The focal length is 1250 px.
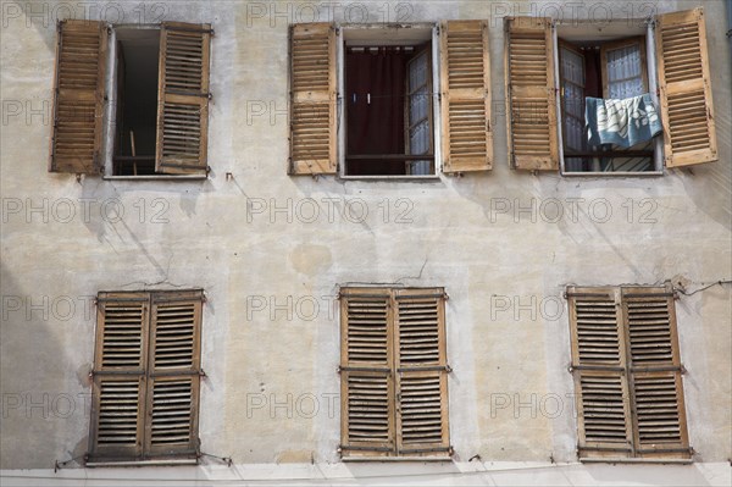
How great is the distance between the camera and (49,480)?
12.8 metres

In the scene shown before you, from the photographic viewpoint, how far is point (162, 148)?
13781 mm

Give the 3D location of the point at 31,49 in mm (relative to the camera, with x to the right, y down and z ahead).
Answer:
(-3792, -2197, 14141)

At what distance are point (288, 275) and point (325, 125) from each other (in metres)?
1.76

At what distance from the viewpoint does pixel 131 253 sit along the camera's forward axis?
1346 centimetres

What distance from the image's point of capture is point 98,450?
42.3 ft

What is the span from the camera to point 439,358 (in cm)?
1315

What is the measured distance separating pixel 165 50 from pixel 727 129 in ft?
20.8

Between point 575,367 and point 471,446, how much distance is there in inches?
54.0

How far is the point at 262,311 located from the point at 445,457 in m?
2.46

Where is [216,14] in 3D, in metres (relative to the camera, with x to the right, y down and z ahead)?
(-1.71, -2.62, 14.27)

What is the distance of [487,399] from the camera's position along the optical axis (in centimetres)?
1301

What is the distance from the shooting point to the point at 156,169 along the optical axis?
44.9 ft

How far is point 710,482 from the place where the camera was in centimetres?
1275

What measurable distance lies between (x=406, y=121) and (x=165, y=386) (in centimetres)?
426

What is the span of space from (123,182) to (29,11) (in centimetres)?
238

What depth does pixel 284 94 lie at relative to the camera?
551 inches

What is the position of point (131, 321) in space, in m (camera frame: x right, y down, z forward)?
(-2.50, 0.83, 13.27)
